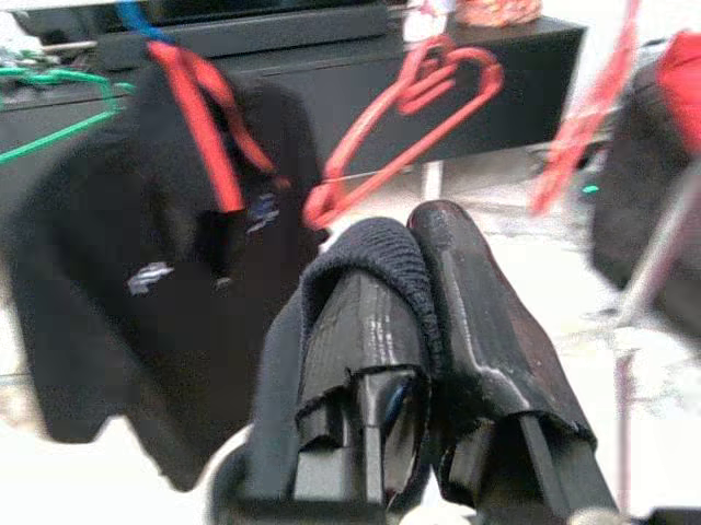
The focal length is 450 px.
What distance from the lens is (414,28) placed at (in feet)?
3.886

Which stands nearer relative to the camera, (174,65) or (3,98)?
(174,65)

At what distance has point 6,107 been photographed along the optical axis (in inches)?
37.68

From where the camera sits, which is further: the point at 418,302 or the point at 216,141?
the point at 216,141

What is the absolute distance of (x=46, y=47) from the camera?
114.7 centimetres

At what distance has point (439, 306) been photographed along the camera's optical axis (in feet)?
0.211

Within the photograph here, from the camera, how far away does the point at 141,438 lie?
1.903 feet

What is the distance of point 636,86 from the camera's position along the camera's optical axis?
3.184 feet

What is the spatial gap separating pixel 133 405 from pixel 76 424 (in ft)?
0.207

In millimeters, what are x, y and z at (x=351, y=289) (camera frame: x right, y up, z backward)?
(0, -5, -65)

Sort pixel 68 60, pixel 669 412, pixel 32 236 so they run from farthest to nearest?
1. pixel 68 60
2. pixel 669 412
3. pixel 32 236

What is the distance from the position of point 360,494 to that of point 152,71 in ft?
1.283

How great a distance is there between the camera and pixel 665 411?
905mm

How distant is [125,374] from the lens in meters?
0.465

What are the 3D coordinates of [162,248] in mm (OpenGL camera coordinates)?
(-192, 4, -449)

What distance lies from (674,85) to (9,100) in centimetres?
137.4

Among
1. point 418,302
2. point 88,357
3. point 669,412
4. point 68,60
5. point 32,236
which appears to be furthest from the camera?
point 68,60

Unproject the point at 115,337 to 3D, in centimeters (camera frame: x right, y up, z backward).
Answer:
(-23.9, -8.6, -44.6)

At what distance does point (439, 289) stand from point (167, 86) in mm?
380

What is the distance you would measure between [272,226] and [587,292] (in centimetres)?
96.8

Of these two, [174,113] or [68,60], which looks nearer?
[174,113]

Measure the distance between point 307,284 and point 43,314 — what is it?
41.1 cm

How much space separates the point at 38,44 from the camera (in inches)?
45.30
